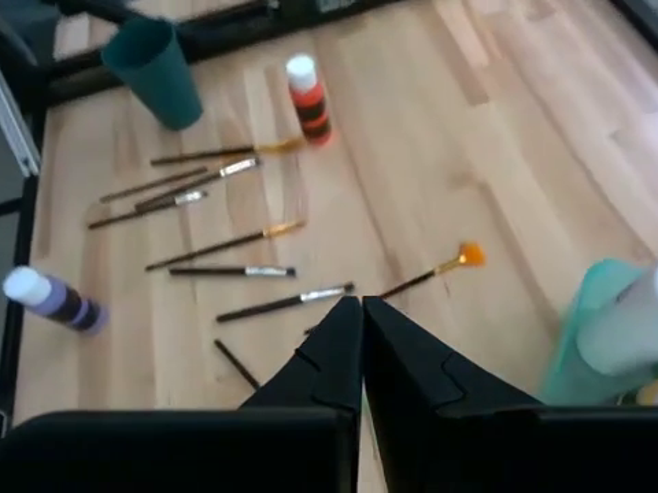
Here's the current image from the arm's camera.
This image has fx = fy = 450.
Q1. Estimate the camera's range to the translucent green tray.
A1. 34.5 cm

Q2. The small dark green cup — depth?
A2. 49.6 cm

Q3. Hey, how wide's the small dark green cup?
A3. 6.9 cm

